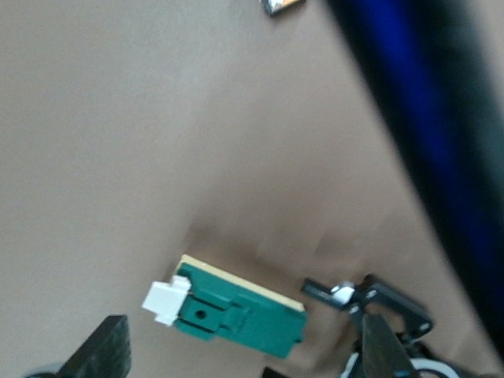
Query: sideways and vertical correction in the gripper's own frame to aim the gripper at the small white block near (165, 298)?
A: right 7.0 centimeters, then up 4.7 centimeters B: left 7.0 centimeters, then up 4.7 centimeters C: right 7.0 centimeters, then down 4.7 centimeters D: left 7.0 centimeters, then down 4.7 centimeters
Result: D
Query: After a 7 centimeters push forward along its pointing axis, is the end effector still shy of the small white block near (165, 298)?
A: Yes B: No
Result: A
